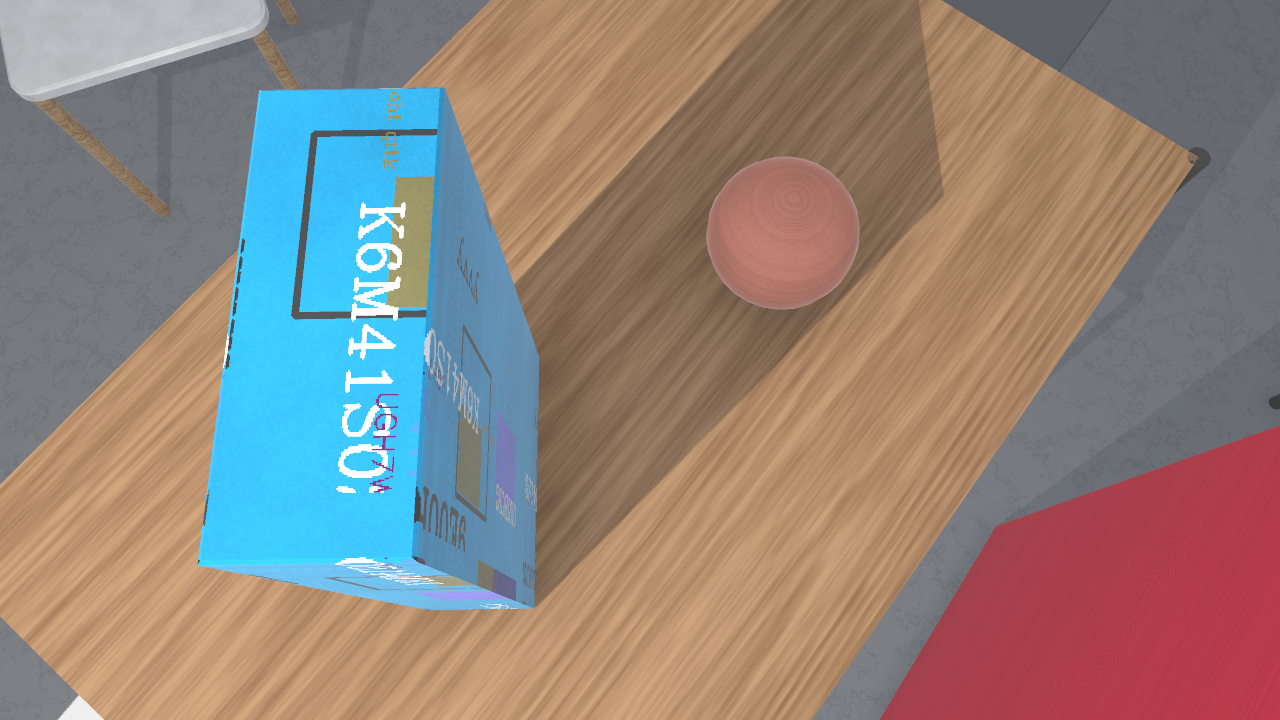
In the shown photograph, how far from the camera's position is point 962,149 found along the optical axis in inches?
15.19

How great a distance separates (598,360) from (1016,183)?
19.0 cm

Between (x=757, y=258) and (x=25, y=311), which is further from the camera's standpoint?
(x=25, y=311)

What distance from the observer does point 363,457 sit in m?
0.162

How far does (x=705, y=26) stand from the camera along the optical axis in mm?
405

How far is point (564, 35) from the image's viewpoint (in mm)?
404

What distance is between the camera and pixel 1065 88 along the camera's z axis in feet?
1.296

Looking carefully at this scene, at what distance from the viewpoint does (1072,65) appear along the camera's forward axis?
207.2cm

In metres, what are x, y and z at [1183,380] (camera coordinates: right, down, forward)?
(1.099, 0.041, 1.844)

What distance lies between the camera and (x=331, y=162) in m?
0.180

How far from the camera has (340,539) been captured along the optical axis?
15.8 cm

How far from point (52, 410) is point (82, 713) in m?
1.153

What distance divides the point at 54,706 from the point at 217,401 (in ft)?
5.592

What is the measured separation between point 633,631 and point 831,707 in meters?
1.476

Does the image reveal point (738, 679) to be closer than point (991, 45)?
Yes

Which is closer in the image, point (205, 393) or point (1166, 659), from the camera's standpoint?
point (205, 393)

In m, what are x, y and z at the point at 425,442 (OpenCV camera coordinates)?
(-0.039, 0.015, 0.165)
